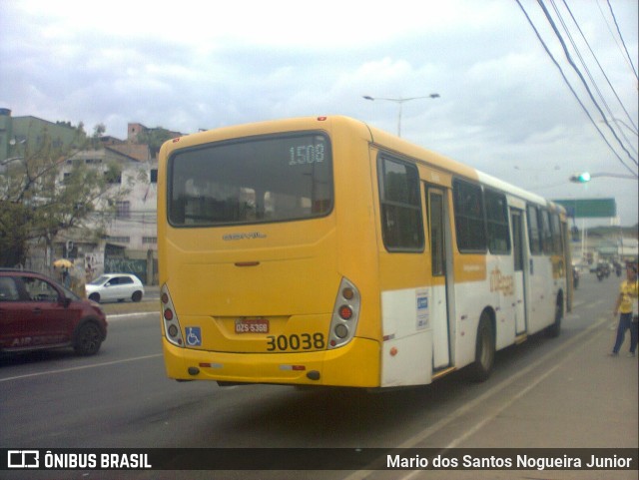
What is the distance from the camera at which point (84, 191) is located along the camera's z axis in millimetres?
22672

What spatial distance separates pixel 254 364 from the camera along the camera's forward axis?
6.38 metres

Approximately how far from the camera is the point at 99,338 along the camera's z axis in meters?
13.0

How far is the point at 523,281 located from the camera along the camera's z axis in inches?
480

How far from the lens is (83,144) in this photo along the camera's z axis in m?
24.9

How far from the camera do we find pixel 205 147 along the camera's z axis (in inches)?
278

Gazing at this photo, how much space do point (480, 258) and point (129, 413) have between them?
17.5ft

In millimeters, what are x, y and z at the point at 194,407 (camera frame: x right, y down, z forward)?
(-1569, 2100, 8109)

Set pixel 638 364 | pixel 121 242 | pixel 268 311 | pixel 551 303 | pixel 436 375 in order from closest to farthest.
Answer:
pixel 268 311 → pixel 436 375 → pixel 638 364 → pixel 551 303 → pixel 121 242

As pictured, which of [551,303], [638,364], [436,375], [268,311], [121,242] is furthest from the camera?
[121,242]

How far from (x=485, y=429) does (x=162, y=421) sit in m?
3.61

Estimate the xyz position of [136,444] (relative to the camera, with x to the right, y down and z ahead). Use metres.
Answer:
(-1.82, 2.03, 6.42)

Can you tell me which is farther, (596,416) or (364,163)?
(596,416)

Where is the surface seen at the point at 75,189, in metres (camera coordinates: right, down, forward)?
(-7.94, -1.66, 21.08)

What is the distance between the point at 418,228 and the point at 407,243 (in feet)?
1.34

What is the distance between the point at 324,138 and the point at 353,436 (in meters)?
3.11

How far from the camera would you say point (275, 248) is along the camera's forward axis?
21.2ft

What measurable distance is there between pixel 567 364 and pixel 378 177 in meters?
6.77

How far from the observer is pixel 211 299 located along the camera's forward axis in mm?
6719

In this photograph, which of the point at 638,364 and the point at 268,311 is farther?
the point at 638,364

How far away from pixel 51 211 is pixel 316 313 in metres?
10.1

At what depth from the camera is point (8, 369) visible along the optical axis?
36.2 ft

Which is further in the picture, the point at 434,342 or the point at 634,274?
the point at 634,274
